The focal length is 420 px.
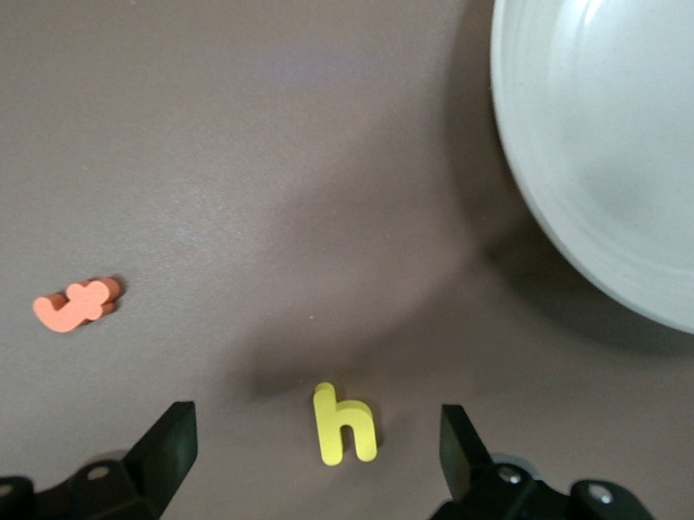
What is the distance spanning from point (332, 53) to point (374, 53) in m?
0.016

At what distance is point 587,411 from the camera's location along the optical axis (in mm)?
176

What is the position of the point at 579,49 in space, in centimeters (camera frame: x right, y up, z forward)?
(8.4, 7.8, 15.3)

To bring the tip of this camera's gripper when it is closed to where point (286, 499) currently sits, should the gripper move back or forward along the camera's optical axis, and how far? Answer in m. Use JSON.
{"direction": "forward", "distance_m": 0.020}

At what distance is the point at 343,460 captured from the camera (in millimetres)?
181

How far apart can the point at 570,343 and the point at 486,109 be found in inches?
3.98

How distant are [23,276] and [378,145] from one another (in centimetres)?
15.6

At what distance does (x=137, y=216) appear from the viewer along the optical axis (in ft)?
0.554

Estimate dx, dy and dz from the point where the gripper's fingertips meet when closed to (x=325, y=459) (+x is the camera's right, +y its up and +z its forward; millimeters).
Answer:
(1, -23, 10)

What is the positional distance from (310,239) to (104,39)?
0.364 ft

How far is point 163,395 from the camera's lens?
0.178 meters

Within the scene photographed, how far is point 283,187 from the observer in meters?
0.167

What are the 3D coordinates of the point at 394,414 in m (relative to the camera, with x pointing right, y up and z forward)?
(0.019, -0.065, 0.178)

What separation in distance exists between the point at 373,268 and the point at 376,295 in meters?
0.011

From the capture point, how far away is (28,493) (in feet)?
0.333

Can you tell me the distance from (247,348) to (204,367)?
21 mm

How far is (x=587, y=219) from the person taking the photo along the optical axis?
0.516ft

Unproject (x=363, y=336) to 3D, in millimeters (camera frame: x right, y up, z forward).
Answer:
(6, -31, 174)

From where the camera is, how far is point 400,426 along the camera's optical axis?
17.9cm

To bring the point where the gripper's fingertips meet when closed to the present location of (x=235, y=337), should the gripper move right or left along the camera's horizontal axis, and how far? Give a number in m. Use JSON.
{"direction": "left", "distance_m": 0.037}

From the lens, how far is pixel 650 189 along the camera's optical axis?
0.523ft

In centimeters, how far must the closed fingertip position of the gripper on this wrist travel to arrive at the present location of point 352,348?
2.9
